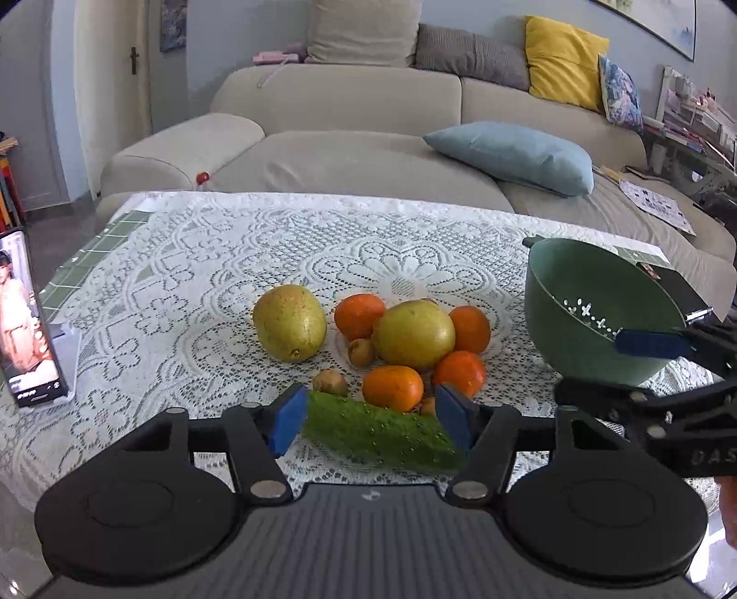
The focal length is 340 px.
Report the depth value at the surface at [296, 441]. 235 millimetres.
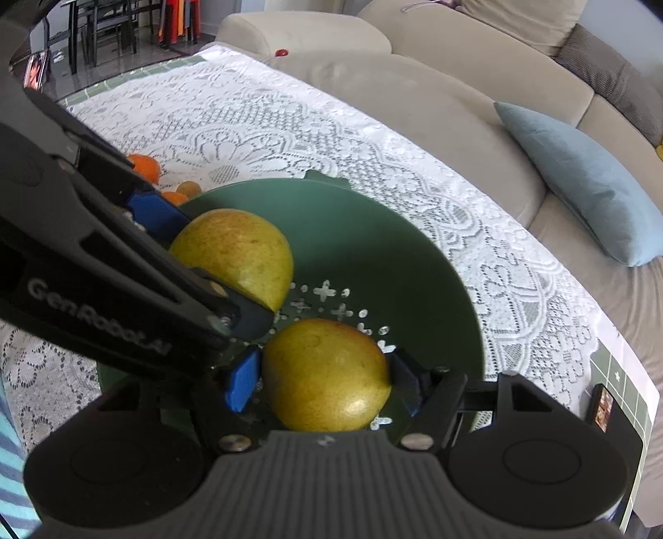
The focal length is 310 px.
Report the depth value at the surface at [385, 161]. 381 millimetres.
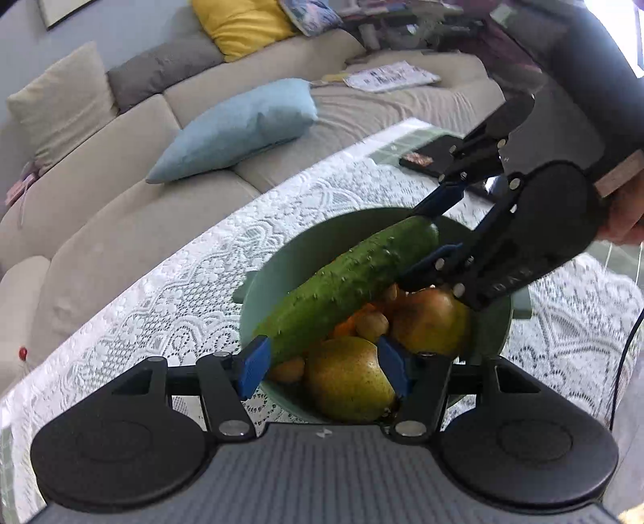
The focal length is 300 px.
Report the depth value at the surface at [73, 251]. 648 millimetres.
